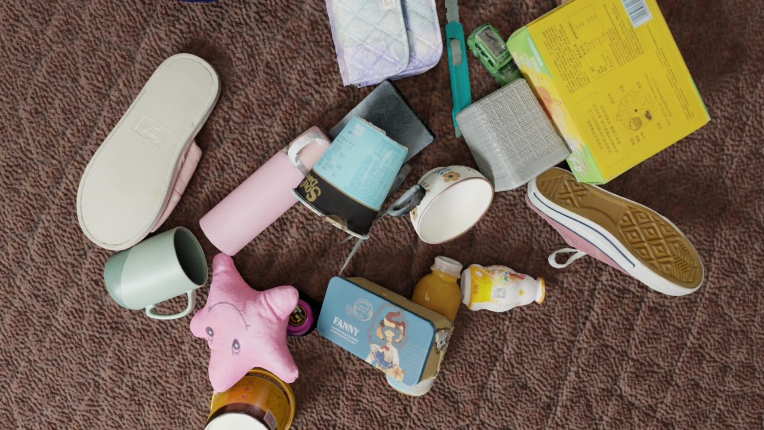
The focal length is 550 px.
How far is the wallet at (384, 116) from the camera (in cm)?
70.5
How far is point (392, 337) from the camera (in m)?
0.681
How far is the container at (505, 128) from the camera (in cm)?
69.6
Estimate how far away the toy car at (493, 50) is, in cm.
71.3
